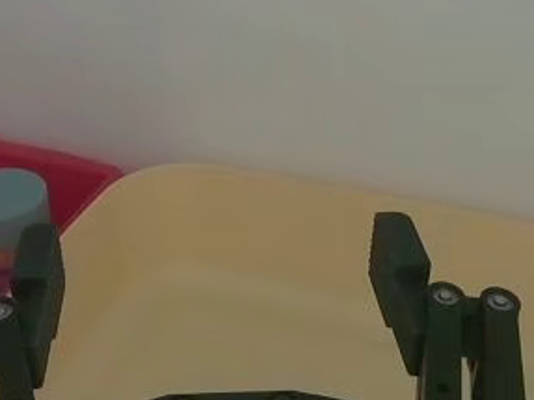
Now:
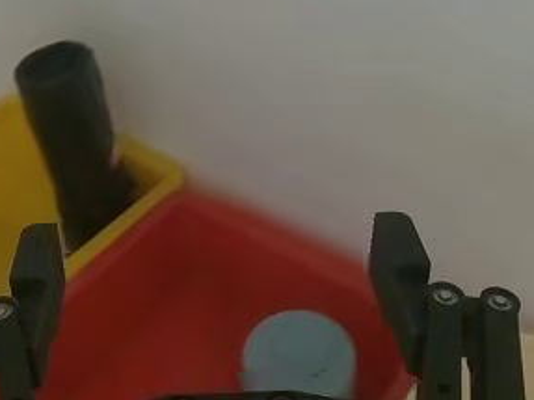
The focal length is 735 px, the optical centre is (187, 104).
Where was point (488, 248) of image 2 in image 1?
[147, 113]
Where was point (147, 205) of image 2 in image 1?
out of view
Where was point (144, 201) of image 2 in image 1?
out of view
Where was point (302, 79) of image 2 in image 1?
out of view
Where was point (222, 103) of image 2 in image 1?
out of view
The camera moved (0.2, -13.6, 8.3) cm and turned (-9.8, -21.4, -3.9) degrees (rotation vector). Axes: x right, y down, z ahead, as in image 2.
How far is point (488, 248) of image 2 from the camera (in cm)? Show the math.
In image 1: (147, 113)
Lens distortion: small
With the camera's turn undone = (147, 113) rotated by (9.8, 21.4, 3.9) degrees = (436, -11)
Parallax in y = -11 - 248 = -259 px
Pixels from centre = -11 - 104 = -115 px
Depth = (focal length * move down - pixels from centre * move ahead) / parallax = (735 * (-13.6) - (-115) * 8.3) / (-259) = (-9996 - (-954.5)) / (-259) = -9041.5 / (-259) = 34.9 cm
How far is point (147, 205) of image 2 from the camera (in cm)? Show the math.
In image 1: out of view, so can't triangulate
Depth: about 44.5 cm
